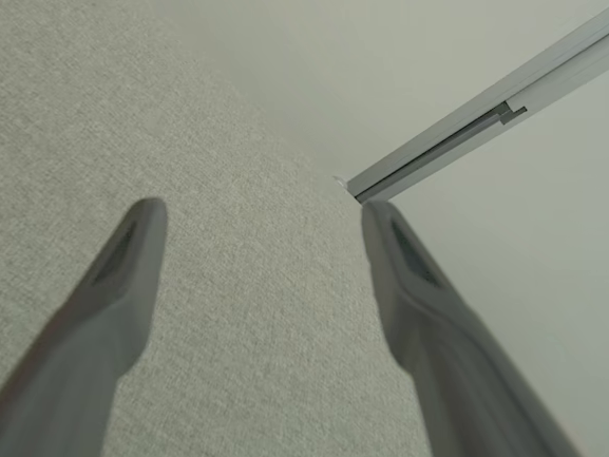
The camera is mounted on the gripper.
How far off is pixel <441, 380> from pixel <500, 124> in inches? Reply in plain English. Just about 27.7 inches.
closer to camera: pixel <505, 63> or pixel <448, 393>? Reply in plain English. Pixel <448, 393> is the nearer one.
From this vantage point, how far off is pixel <50, 112> in inches? Reply in plain English. 9.2 inches or so.
Camera-wise, pixel <441, 380> or pixel <500, 124>, which is closer? Reply in plain English. Pixel <441, 380> is closer.
What depth does the camera see pixel <172, 176> at in inches? Reply in plain English. Estimated at 10.9 inches.
What is the distance between the camera and pixel <246, 345> in inches? Reply in plain English. 10.0 inches or so.
